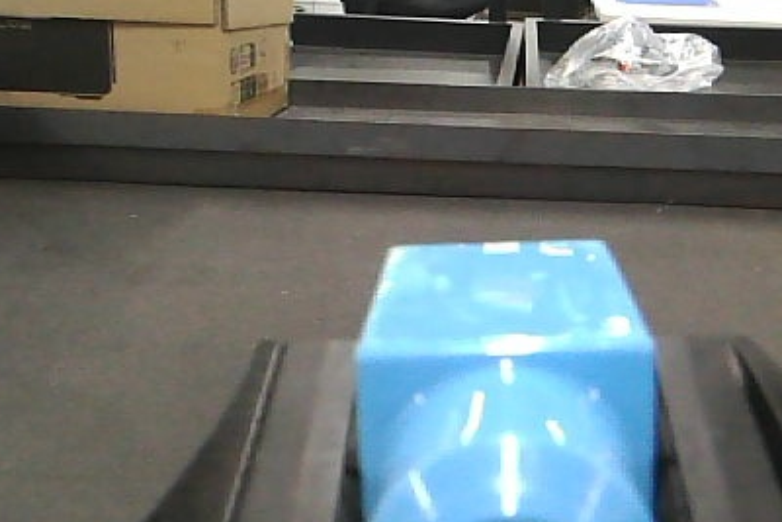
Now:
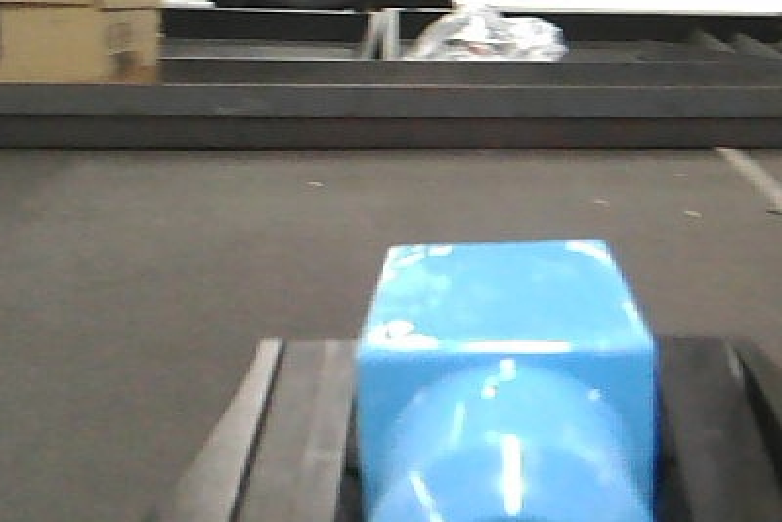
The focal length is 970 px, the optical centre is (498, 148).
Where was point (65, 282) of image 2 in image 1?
[171, 373]
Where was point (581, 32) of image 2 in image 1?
[741, 49]
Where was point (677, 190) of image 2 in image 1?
out of view
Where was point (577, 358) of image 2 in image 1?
moved
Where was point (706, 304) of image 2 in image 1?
out of view
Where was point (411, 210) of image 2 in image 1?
hidden
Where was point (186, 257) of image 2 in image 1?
[313, 342]
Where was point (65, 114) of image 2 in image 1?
[184, 147]
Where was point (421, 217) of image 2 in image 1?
hidden
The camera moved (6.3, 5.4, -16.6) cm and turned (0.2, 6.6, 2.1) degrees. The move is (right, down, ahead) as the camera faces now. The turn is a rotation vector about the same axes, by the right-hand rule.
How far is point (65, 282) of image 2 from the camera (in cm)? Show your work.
Same point in image 1: (171, 373)
Lens distortion: small
Corrected for the turn = (171, 373) rotated by (-0.2, -6.6, -2.1) degrees = (50, 402)
Parallax in y = 402 - 282 = 120 px
Pixels from centre = 402 - 148 = 254 px
Depth = (focal length * move down - pixels from centre * move ahead) / parallax = (970 * 5.4 - 254 * (-16.6)) / 120 = (5238 - (-4216.4)) / 120 = 9454.4 / 120 = 78.8 cm
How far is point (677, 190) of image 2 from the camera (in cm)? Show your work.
Same point in image 1: out of view, so can't triangulate
Depth ~ 102.8 cm
